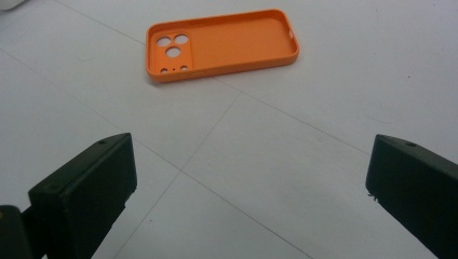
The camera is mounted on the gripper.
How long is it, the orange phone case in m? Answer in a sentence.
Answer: Taking its longest dimension, the orange phone case measures about 0.158 m.
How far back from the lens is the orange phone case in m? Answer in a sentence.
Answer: The depth of the orange phone case is 0.254 m.
